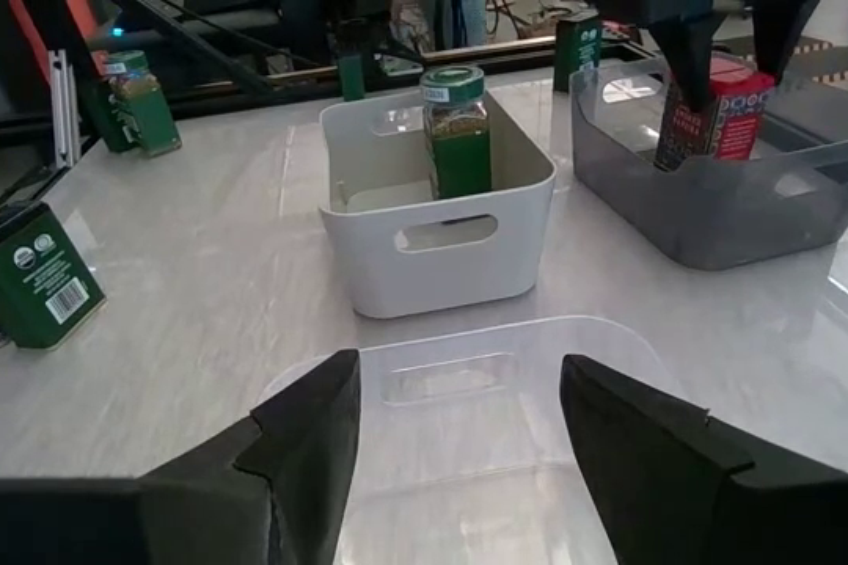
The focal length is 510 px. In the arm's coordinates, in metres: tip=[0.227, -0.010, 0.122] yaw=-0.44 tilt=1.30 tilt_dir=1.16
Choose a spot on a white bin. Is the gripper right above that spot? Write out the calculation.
White bin: pixel (421, 261)
Where the gripper would land: below the picture
Gap right in the picture ≈ -0.014 m
Gap up in the picture ≈ 0.173 m
Picture right, in the arm's axes = (cos(yaw), sin(yaw)) = (cos(-0.44), sin(-0.44)) = (0.905, -0.426)
Picture up, in the arm's axes = (-sin(yaw), cos(yaw)) = (0.426, 0.905)
Move = gap right * picture right + gap up * picture up = -0.014 * (0.905, -0.426) + 0.173 * (0.426, 0.905) = (0.061, 0.163) m
New position = tip + move = (0.227, -0.010) + (0.061, 0.163) = (0.288, 0.153) m
Distance to move = sqrt(0.061^2 + 0.163^2) = 0.174 m
Lined up (within 0.02 m)? 0.174 >= 0.02, so no
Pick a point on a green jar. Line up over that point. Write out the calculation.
Green jar: pixel (457, 120)
Where the gripper would land: below the picture
Gap right in the picture ≈ 0.017 m
Gap up in the picture ≈ 0.277 m
Picture right, in the arm's axes = (cos(yaw), sin(yaw)) = (cos(-0.44), sin(-0.44)) = (0.905, -0.426)
Picture up, in the arm's axes = (-sin(yaw), cos(yaw)) = (0.426, 0.905)
Move = gap right * picture right + gap up * picture up = 0.017 * (0.905, -0.426) + 0.277 * (0.426, 0.905) = (0.133, 0.243) m
New position = tip + move = (0.227, -0.010) + (0.133, 0.243) = (0.360, 0.233) m
Distance to move = sqrt(0.133^2 + 0.243^2) = 0.277 m
Already lined up (within 0.02 m)? 0.277 >= 0.02, so no
